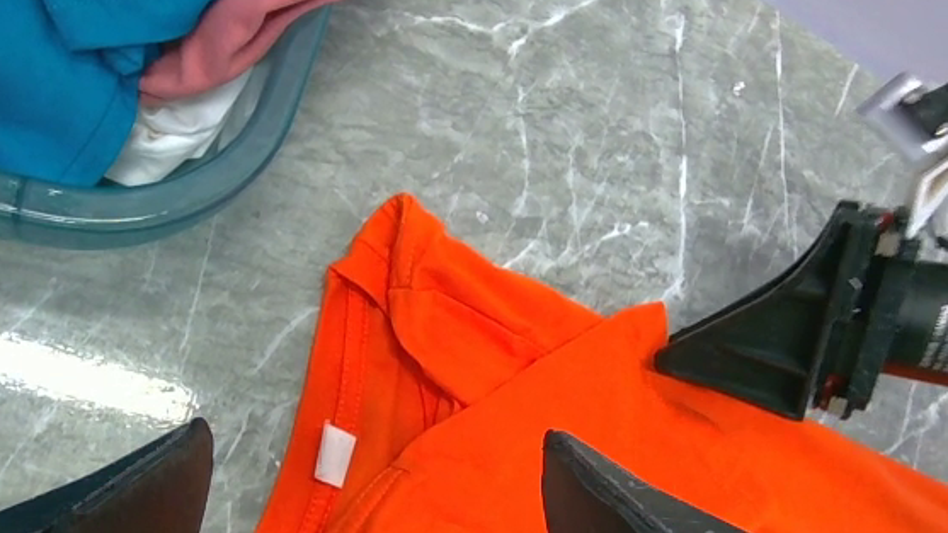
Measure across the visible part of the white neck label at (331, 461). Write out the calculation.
Actual size ≈ 2.5 cm
Opposite edges: (325, 482), (340, 430)
Apparent size = √((340 − 325)² + (482 − 430)²) = 54 px
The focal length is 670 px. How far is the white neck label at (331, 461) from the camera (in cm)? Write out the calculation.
Depth = focal length × actual size / apparent size = 670 × 2.5 / 54 = 31.0 cm
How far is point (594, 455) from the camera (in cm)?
12.6
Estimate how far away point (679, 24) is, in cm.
47.1
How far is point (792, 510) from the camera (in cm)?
42.7
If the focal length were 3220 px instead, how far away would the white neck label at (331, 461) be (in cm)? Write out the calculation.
Depth = focal length × actual size / apparent size = 3220 × 2.5 / 54 = 149.1 cm
